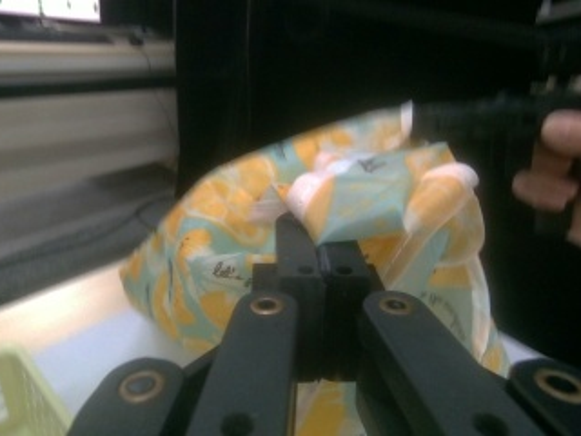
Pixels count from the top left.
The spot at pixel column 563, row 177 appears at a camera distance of 0.9 ft.
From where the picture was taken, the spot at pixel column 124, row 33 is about 5.4 ft away.
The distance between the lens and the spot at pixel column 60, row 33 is 4.7 ft.
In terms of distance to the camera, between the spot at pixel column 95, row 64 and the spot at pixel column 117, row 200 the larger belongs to the spot at pixel column 117, row 200.
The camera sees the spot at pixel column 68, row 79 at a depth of 4.2 ft.
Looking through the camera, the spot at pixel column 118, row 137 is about 5.3 ft away.
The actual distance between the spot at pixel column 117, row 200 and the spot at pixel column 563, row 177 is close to 6.2 ft.
